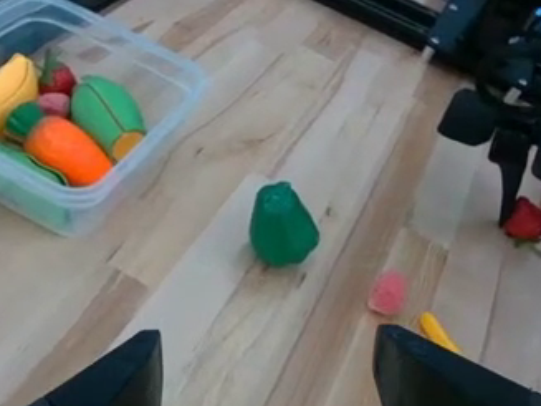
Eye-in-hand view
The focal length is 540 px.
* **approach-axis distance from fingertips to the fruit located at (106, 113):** 30.5 cm
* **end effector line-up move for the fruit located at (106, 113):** Left by 9.1 cm / up by 2.1 cm
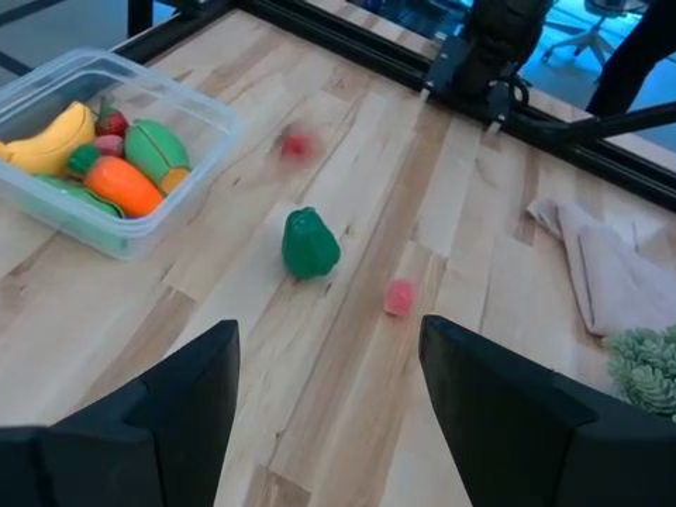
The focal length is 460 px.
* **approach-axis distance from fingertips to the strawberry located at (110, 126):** 33.6 cm
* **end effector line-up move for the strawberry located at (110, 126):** Left by 17.2 cm / up by 2.7 cm
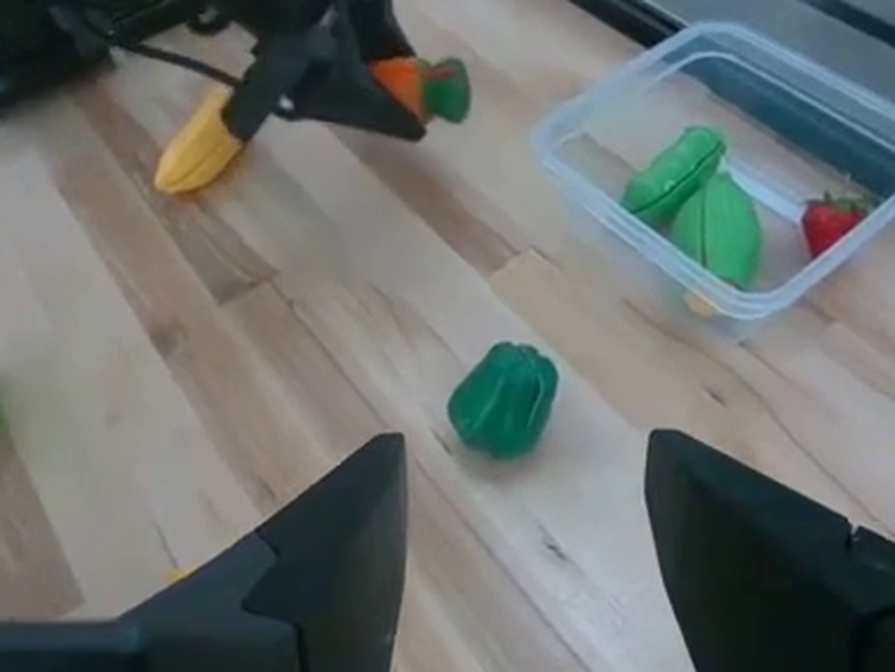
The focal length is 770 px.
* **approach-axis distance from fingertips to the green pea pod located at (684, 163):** 36.6 cm
